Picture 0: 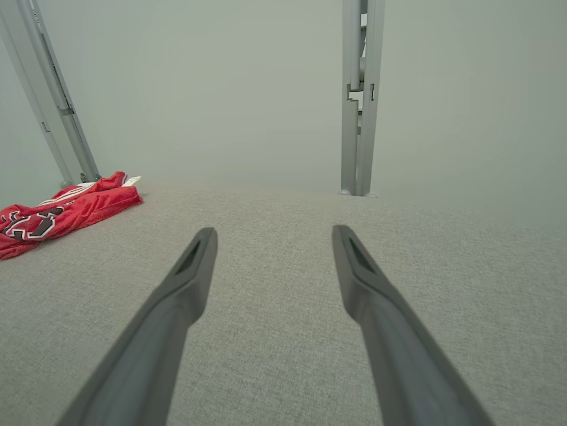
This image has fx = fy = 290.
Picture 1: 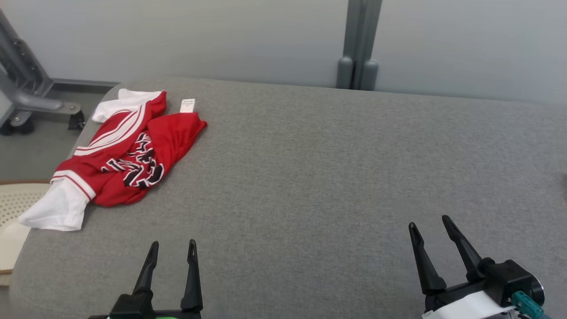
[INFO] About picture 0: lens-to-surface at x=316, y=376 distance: 21.1 centimetres
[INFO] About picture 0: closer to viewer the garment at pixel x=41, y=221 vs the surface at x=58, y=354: the surface at x=58, y=354
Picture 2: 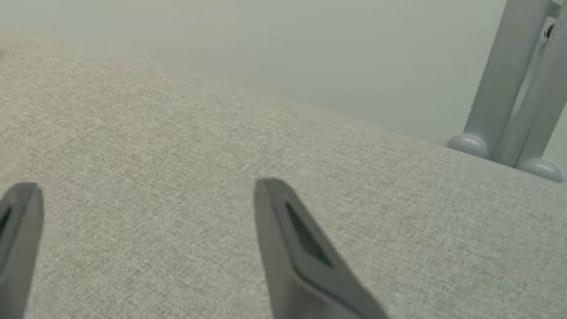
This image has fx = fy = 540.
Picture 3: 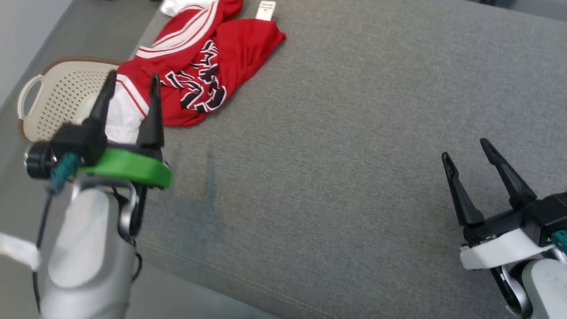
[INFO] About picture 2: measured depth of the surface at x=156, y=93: 35.7 centimetres
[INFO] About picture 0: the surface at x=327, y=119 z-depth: 72.4 centimetres
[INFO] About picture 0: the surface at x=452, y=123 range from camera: 62.6 centimetres
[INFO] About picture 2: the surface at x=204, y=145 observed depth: 29.7 centimetres
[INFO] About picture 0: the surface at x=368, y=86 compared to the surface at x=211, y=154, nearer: the surface at x=368, y=86
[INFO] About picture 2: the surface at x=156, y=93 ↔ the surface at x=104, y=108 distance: 4.3 centimetres
